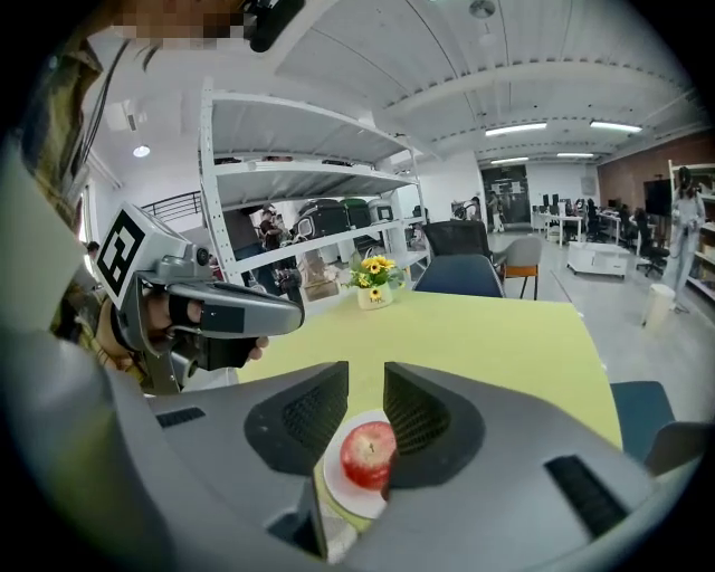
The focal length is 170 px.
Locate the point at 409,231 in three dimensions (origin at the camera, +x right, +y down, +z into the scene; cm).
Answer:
(167.1, -172.8, 560.5)

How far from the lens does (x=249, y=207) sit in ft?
3.61

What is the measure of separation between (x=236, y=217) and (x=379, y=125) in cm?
248.7

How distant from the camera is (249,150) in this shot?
0.98 m

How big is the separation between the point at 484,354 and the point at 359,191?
190.6 cm

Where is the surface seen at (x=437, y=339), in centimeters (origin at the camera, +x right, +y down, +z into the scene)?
(17.8, 13.5, 36.5)

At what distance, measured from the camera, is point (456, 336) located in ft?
1.16

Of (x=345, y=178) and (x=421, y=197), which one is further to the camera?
(x=421, y=197)

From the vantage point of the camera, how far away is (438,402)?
6.2 centimetres

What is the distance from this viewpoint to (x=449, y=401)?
2.36 inches

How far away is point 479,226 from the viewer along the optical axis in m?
0.86

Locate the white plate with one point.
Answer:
[336, 492]

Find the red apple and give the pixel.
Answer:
[369, 456]

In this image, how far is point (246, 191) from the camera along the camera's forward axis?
84.8 cm

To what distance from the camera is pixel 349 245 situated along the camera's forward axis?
4.38 meters

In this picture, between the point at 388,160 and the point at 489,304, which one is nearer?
the point at 489,304

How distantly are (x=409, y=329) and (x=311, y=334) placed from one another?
29.4 cm

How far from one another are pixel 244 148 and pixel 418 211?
5.30 metres

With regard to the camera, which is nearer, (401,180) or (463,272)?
(463,272)
